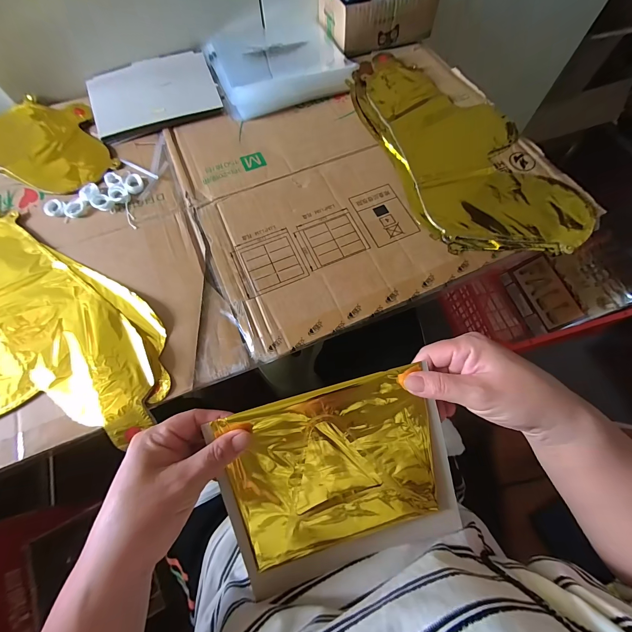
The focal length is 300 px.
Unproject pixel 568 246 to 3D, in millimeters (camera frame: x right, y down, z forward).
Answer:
(333, -92, 395)

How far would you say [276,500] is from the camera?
0.809 ft

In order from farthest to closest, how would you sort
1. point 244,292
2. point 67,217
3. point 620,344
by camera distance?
point 620,344 > point 67,217 > point 244,292

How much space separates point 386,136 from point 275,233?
250mm

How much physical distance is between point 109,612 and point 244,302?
0.906ft

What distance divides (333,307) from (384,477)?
189 millimetres

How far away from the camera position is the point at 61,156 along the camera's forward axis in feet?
1.554

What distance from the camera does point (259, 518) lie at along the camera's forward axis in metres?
0.245

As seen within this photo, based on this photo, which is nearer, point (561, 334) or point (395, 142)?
point (395, 142)

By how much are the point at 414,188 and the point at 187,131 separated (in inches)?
14.90

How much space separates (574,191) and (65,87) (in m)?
0.869

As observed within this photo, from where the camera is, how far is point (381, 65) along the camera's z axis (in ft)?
1.747

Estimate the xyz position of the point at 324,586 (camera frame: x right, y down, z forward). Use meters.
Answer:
(0.007, 0.235, 0.261)

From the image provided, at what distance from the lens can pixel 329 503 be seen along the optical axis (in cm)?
25.2

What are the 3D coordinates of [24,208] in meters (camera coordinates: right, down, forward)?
(-0.423, -0.156, 0.434)

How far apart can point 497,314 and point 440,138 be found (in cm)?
49.5

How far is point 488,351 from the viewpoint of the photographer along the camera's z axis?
0.235 metres

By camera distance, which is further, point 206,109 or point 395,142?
point 206,109

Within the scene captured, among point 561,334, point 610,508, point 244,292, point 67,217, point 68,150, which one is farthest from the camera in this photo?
point 561,334

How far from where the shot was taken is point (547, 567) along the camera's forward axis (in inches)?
9.68

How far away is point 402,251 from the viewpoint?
39.2 centimetres

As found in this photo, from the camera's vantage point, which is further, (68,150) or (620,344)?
(620,344)

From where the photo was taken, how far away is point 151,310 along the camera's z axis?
0.356 m
